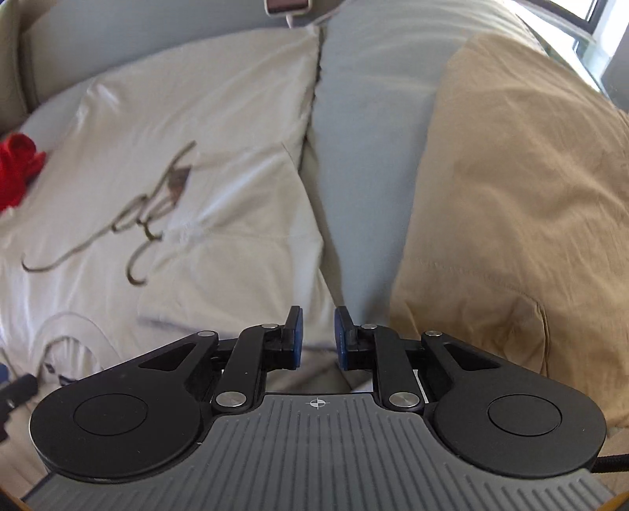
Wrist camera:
From the viewpoint of this photo, the surface at [342, 21] is 34 centimeters away.
In the real scene, the surface at [491, 342] and the surface at [159, 300] are separated by 20 centimeters, point to point.
The distance separating the surface at [342, 21] and the surface at [274, 169] is roughly 30 centimeters.
The camera depth at the surface at [327, 330] is 18 centimeters.
